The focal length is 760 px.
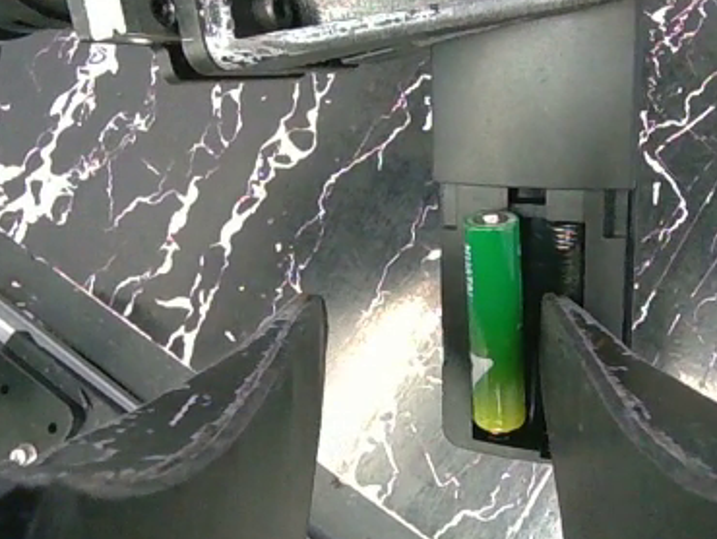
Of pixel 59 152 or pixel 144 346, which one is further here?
pixel 59 152

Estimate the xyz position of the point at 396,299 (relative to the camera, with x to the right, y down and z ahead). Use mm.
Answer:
(20, 15, 390)

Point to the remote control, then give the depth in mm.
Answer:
(531, 115), 131 mm

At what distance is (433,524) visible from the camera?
372 millimetres

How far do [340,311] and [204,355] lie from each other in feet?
0.267

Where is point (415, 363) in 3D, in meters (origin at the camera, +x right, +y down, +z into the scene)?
(0.029, 0.047, 0.383)

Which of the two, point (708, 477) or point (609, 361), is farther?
point (609, 361)

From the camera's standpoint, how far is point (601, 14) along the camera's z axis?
12.3cm

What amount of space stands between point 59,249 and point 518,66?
39.5 cm

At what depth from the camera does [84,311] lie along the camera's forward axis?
461 millimetres

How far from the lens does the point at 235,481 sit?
0.085 m

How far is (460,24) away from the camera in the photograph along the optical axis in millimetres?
121

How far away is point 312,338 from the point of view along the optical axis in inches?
5.27

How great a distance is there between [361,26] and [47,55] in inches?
16.75

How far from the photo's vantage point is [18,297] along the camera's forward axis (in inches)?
18.94

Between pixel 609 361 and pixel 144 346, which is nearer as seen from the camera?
pixel 609 361

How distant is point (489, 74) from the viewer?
132mm
